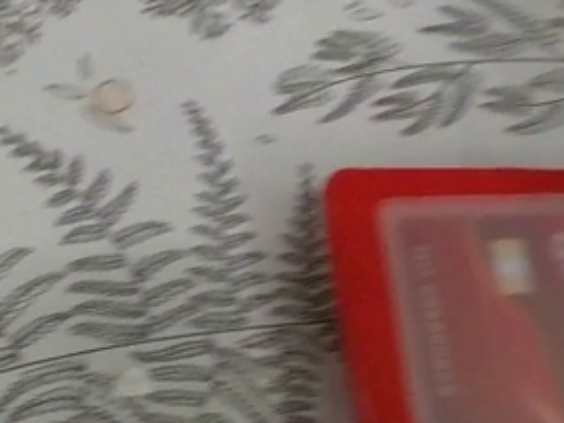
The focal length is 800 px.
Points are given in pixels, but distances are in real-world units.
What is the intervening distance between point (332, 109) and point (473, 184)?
1.33 inches

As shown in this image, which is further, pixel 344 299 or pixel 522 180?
pixel 522 180

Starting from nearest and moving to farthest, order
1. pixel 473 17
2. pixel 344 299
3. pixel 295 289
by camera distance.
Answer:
pixel 344 299 < pixel 295 289 < pixel 473 17

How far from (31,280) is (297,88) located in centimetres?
7.0

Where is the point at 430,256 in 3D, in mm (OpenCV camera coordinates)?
(27, 8, 154)

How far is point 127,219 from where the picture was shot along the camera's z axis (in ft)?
0.521

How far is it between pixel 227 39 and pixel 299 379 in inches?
2.89

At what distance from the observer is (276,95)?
174 millimetres

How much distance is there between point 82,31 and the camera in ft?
0.540

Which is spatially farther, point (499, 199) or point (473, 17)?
point (473, 17)

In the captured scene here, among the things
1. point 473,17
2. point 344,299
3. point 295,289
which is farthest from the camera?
point 473,17

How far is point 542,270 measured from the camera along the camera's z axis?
168 mm

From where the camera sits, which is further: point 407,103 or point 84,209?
point 407,103

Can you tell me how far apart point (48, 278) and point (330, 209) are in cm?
5.6

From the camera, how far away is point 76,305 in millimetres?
152

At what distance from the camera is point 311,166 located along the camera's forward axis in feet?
0.566

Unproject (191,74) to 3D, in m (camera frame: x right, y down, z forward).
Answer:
(-0.020, -0.029, 0.169)

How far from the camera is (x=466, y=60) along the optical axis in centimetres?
18.9

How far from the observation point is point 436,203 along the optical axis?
0.159m

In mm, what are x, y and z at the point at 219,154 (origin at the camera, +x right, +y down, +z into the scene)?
(-13, -12, 167)

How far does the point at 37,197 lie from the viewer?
155 mm

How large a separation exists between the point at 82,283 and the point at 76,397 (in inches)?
0.86

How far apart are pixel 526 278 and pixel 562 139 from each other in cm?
4.3
